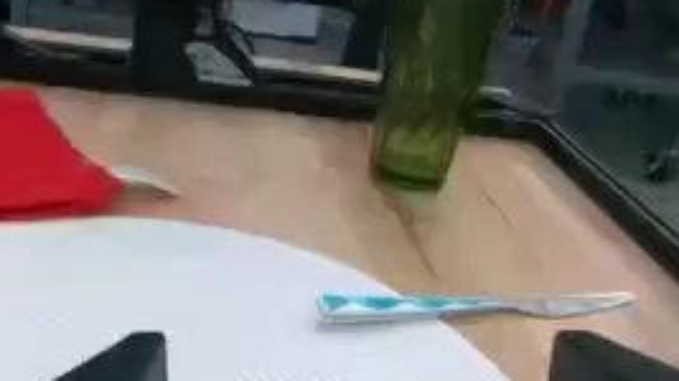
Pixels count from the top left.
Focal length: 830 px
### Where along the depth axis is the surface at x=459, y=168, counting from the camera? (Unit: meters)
0.713 meters.

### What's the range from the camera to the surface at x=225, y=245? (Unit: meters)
0.495 meters.

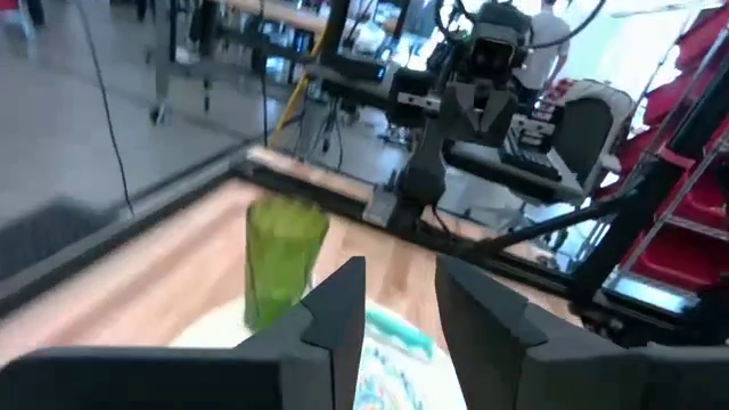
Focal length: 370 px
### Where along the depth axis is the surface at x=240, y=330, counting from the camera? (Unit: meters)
0.447 meters.

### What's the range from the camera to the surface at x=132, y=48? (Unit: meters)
4.176 meters.

